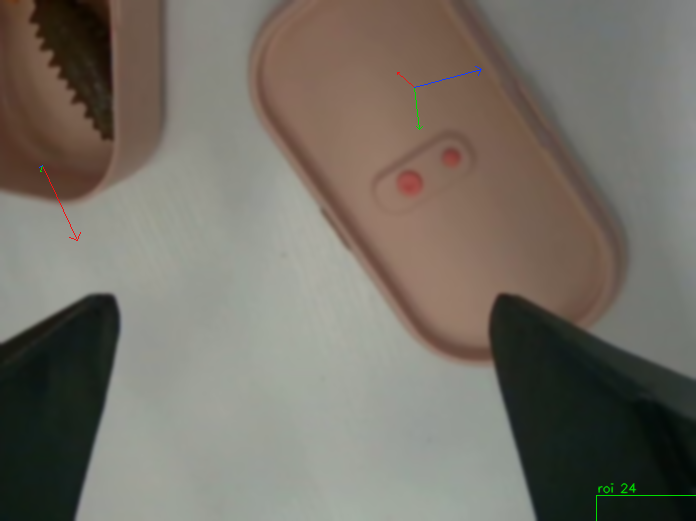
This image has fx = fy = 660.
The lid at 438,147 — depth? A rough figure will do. ~278 mm.
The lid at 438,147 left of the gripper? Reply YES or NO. NO.
